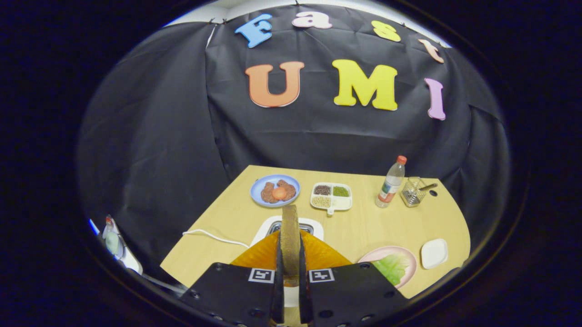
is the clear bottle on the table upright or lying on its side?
The bottle is standing upright.

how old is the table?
Can't tell from a photo.

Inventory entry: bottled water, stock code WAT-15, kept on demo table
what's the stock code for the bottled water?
The stock code is WAT-15.

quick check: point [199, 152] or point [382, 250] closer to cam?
point [382, 250]

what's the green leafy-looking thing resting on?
a pink plate

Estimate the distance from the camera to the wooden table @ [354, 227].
about 0.415 m

